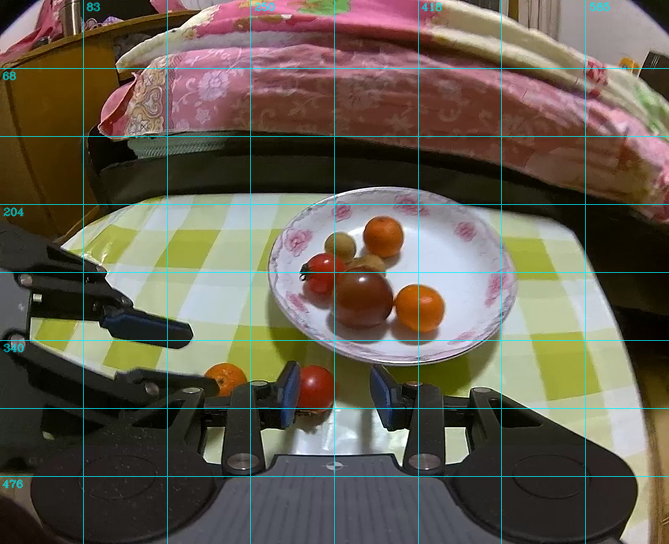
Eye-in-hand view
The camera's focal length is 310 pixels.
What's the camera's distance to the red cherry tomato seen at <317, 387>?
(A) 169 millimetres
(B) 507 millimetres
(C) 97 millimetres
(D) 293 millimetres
A

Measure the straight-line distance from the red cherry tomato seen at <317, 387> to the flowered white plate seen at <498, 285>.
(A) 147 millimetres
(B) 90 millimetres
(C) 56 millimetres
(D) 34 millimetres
A

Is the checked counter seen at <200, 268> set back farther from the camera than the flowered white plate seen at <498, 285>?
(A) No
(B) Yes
B

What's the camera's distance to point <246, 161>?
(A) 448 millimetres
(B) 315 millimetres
B

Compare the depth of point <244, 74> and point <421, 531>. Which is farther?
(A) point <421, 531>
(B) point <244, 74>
B

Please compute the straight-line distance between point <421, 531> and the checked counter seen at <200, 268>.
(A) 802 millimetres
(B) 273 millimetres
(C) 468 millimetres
B

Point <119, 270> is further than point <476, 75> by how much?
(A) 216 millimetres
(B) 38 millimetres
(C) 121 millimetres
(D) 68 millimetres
B

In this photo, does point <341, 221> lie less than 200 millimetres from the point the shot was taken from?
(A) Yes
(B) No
B

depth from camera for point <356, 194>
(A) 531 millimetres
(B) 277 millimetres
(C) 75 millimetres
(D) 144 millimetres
B

